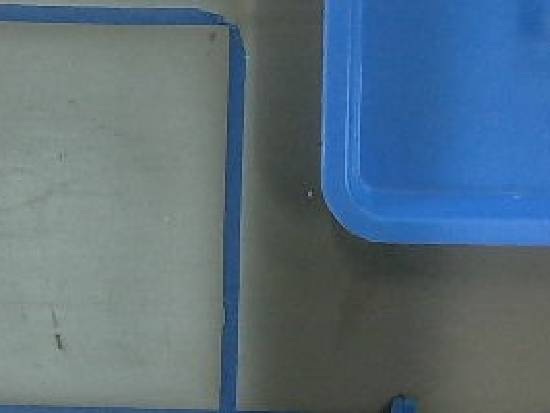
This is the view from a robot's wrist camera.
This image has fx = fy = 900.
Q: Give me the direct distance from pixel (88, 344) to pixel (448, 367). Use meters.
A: I'd say 0.215m.
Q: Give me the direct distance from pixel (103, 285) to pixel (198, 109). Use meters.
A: I'd say 0.120m.
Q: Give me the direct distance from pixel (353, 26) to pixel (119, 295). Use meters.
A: I'd say 0.210m.
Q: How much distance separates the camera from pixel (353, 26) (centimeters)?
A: Maybe 51.1cm.
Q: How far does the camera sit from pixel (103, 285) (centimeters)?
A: Roughly 53.7cm from the viewpoint.
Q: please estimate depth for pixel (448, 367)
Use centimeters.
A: Looks like 56.0cm.
